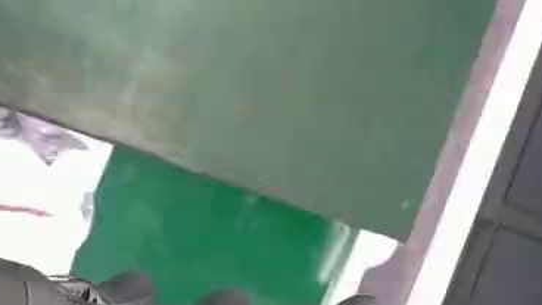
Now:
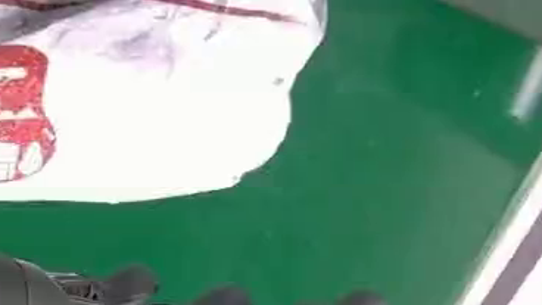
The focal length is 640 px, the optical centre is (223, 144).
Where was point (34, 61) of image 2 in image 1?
out of view
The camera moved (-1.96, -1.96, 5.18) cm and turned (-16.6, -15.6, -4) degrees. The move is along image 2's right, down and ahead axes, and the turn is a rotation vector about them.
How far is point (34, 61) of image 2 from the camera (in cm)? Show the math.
Same point in image 1: out of view, so can't triangulate
Estimated depth ~ 25.9 cm
